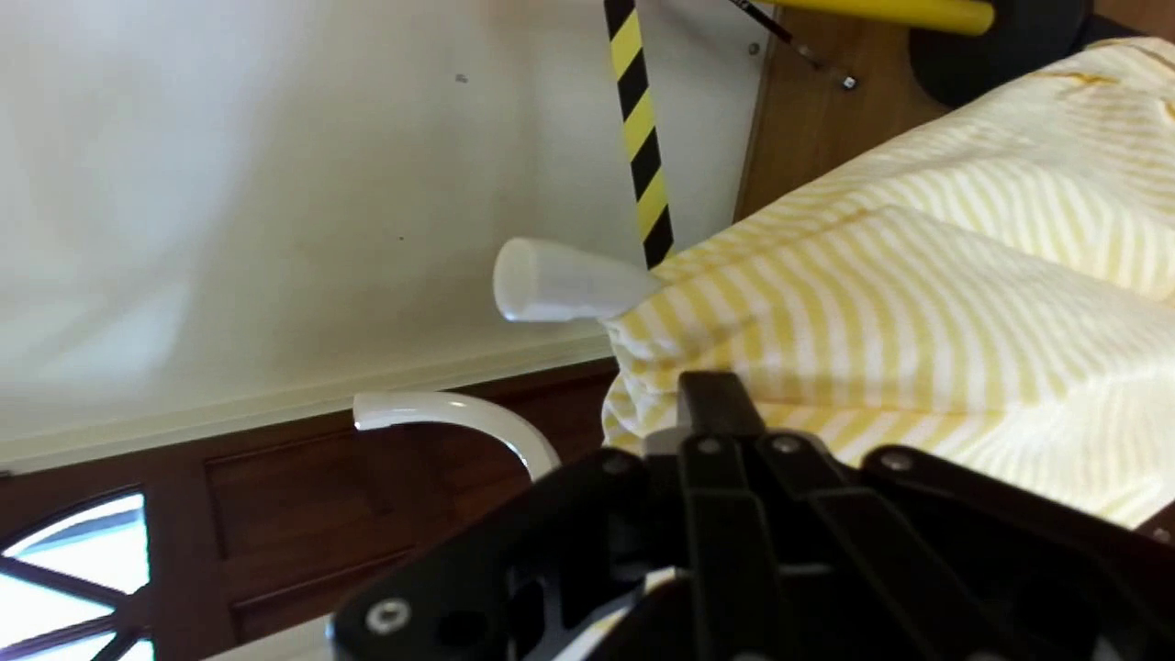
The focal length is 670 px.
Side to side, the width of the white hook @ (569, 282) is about 16 mm.
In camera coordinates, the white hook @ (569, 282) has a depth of 151 mm.
